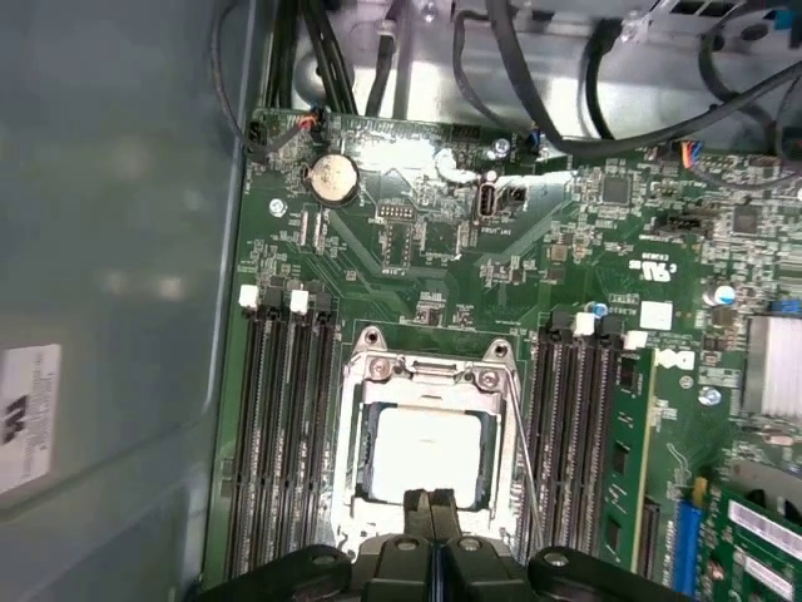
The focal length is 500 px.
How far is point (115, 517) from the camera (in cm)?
14.7
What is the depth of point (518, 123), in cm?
22.8
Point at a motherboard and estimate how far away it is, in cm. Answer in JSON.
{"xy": [441, 281], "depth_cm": 21.7}
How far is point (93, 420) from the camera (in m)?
0.130
